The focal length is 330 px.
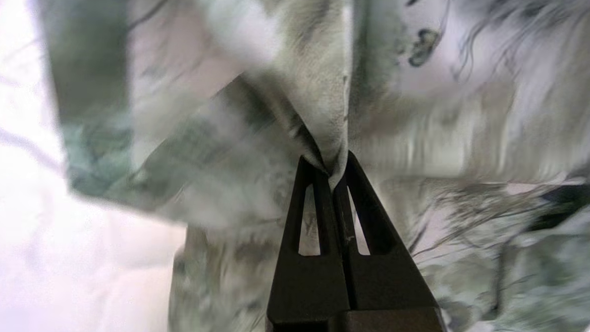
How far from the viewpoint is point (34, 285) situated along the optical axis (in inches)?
10.98

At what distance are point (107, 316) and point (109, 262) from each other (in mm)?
48

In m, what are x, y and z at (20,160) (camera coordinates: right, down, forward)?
(-0.270, -0.005, 0.321)

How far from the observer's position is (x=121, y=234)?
32.2 cm

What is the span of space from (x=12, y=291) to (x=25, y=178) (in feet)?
0.347

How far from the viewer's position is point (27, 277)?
28.0 cm

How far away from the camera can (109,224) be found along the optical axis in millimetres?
323

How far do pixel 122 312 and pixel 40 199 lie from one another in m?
0.134

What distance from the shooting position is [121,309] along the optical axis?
29.3 cm

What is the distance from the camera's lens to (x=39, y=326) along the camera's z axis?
0.267 metres

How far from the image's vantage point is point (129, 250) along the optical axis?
0.318 meters

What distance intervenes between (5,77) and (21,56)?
0.033 m

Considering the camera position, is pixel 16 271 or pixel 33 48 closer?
pixel 16 271

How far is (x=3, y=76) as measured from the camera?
351mm

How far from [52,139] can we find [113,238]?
0.127 m

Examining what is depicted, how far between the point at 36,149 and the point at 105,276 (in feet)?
0.493

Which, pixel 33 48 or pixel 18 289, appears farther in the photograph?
pixel 33 48

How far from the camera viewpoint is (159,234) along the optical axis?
335mm

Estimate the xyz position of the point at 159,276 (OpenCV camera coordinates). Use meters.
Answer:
(-0.132, 0.107, 0.316)

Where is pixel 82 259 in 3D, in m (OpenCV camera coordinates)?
(-0.197, 0.087, 0.300)
